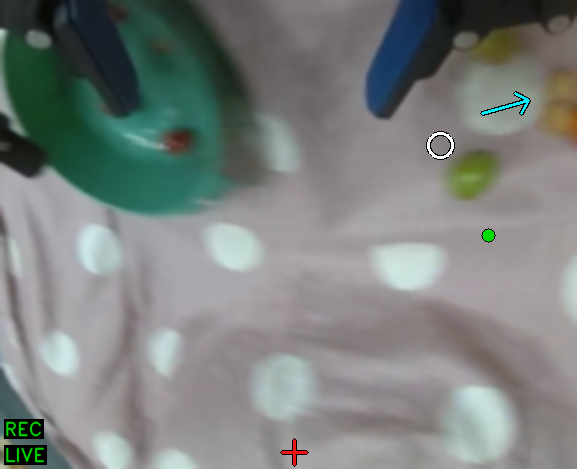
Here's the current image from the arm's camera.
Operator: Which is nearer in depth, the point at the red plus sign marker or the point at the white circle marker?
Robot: That's the point at the white circle marker.
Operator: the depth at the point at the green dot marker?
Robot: It's 10.9 in away.
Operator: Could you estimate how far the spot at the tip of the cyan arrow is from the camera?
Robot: I'd estimate 8.2 in.
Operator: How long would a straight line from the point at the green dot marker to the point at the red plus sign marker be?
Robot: Roughly 10.5 in in a straight line.
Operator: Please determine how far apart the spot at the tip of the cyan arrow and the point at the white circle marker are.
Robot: I get 3.2 in.
